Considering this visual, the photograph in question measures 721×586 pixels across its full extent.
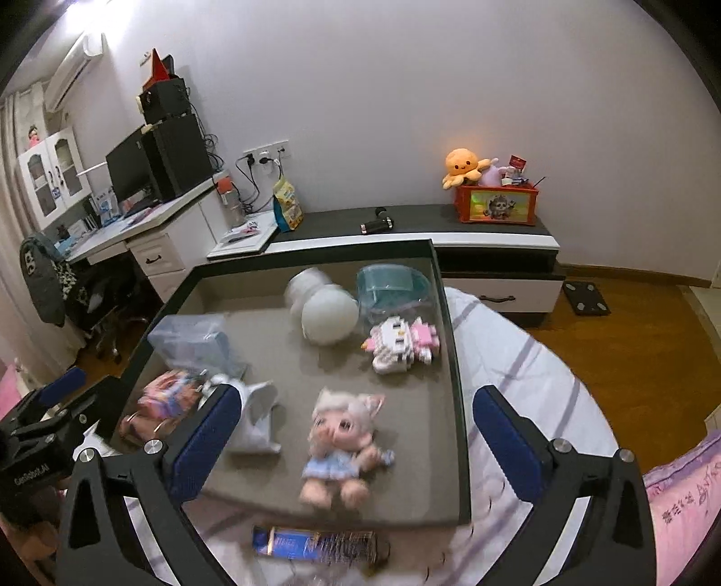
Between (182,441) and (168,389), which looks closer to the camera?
(182,441)

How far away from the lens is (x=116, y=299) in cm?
128.5

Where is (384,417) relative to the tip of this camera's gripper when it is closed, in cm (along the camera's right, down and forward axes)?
(2.0, 4.1, 6.0)

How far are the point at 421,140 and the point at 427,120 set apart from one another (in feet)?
0.332

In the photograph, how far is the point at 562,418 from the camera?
15.2 cm

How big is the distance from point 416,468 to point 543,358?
0.462ft

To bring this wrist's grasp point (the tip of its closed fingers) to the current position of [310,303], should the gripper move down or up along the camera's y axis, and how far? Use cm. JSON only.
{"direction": "up", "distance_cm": 4.1}

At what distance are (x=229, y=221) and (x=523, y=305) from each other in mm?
1428

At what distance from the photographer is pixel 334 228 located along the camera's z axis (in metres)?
1.133

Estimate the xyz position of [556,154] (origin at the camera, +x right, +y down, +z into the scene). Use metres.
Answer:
(0.918, -0.705, 0.872)

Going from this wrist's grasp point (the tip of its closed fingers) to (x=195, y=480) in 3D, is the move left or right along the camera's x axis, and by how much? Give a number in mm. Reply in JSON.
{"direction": "left", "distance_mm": 51}

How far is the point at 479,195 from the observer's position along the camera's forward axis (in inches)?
36.39

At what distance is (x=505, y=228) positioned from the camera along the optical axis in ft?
3.125

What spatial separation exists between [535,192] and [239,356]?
3.700 feet

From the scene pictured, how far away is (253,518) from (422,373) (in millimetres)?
170

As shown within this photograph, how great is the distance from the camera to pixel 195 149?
0.998 m

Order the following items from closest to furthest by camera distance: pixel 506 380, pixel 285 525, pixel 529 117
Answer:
1. pixel 285 525
2. pixel 506 380
3. pixel 529 117

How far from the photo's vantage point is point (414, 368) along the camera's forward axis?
215 millimetres

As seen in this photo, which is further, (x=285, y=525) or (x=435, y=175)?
(x=435, y=175)

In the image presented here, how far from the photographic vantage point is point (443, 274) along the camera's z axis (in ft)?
3.247

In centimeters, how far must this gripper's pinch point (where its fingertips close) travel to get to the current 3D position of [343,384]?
9.1

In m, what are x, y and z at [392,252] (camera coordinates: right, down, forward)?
(0.036, -0.056, 0.266)

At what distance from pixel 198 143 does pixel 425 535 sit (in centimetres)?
150.5

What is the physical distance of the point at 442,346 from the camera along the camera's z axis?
0.640 ft

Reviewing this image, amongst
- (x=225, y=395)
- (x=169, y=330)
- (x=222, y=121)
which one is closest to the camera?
(x=225, y=395)

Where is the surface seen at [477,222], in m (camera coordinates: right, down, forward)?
(0.491, -0.349, 1.004)

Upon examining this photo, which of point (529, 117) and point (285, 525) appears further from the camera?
point (529, 117)
